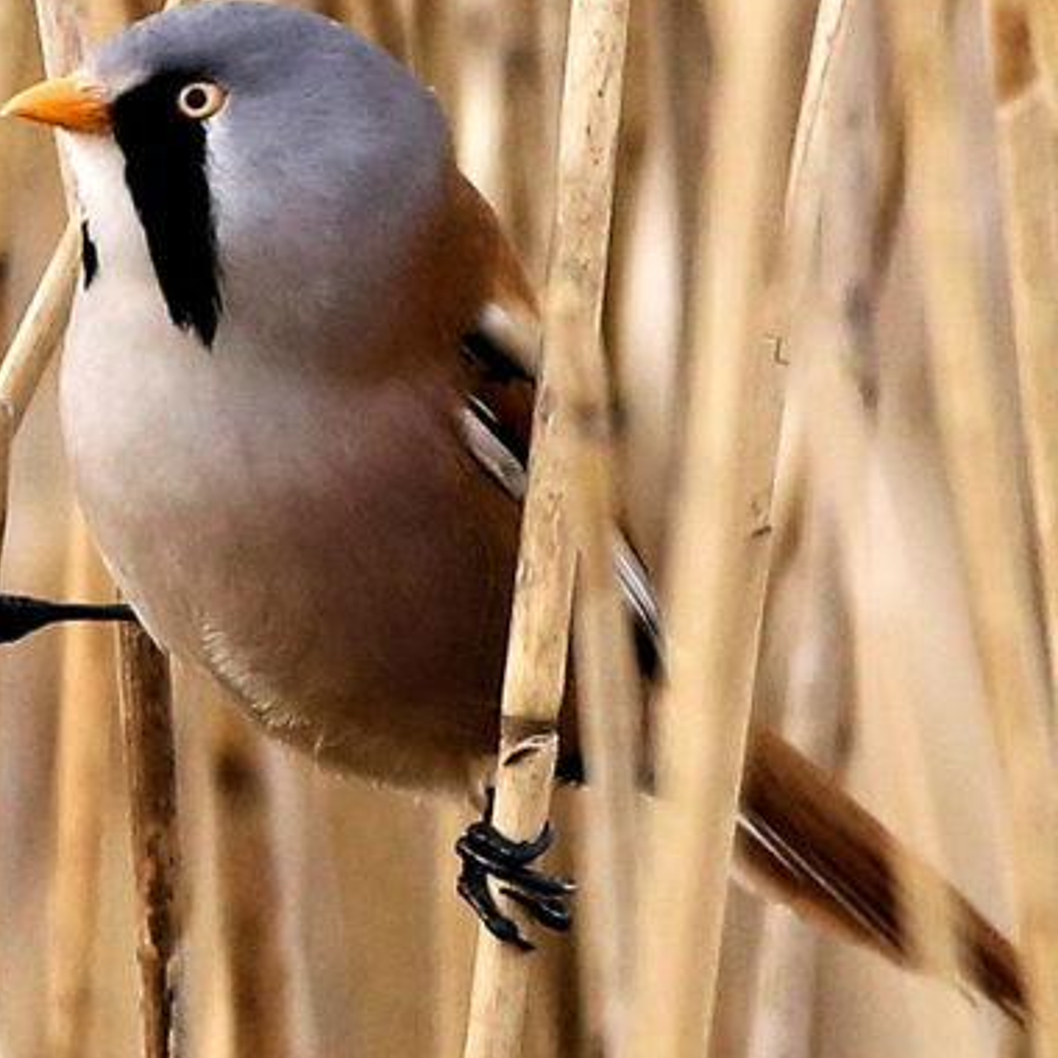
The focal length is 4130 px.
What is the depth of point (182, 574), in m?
0.46
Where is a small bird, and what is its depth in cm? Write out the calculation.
Location: (341, 444)
Opposite edges: (73, 76), (1009, 1012)
Apparent span = √((1009 - 73)² + (1012 - 76)²) = 1324 px
Real span ≈ 14.6 cm
Depth = focal length × real span / apparent span = 4130 × 14.6 / 1324 = 45.5 cm
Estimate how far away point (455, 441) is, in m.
0.47
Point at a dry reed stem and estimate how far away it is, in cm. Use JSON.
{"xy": [708, 636], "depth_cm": 36.7}
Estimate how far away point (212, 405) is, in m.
0.45
